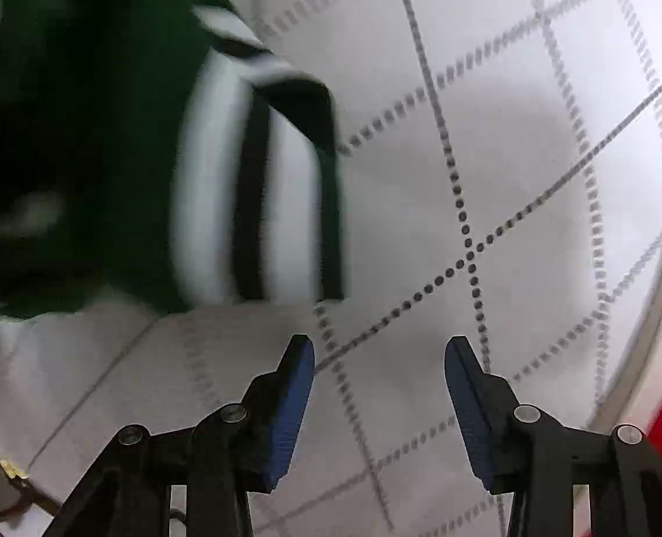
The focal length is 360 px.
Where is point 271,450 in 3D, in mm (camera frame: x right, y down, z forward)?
(-14, 40, 71)

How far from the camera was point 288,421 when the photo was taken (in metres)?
0.09

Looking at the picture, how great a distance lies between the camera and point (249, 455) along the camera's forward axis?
70 millimetres

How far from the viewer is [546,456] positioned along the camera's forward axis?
0.186 feet

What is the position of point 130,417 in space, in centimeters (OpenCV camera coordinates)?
(-9.7, 7.0, 13.9)

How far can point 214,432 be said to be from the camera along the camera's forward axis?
0.07 metres

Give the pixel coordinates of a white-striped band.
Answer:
(242,174)

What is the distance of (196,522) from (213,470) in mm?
14

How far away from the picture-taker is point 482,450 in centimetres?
7.0

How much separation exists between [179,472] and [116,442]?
1.8 cm

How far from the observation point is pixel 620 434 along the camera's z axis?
0.06 metres

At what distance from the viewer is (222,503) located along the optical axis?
0.05m

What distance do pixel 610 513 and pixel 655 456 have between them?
1.8 cm

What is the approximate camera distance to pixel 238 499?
5.6 centimetres
